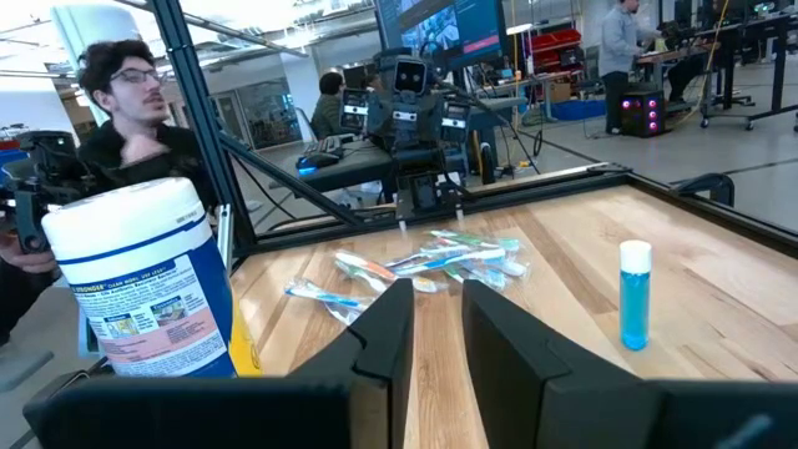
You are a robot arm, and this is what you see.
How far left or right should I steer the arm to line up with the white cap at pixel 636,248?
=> 18 centimetres to the right
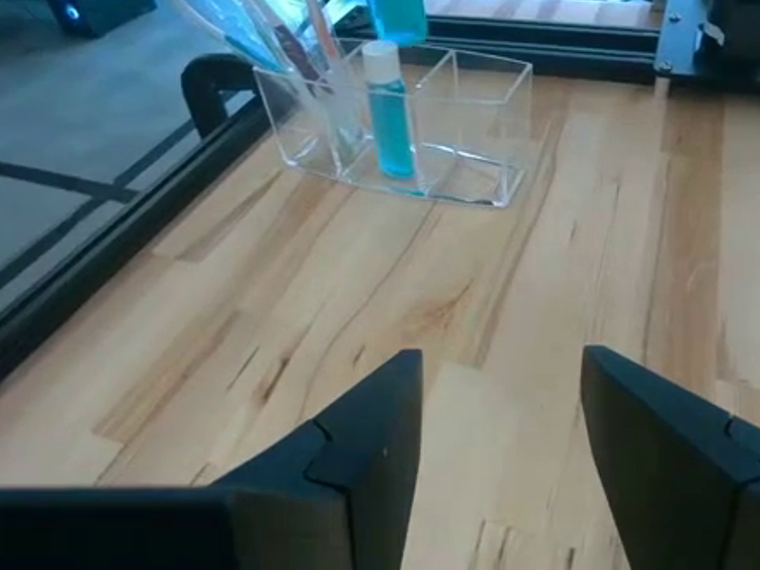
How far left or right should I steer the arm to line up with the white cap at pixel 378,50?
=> 6 centimetres to the left
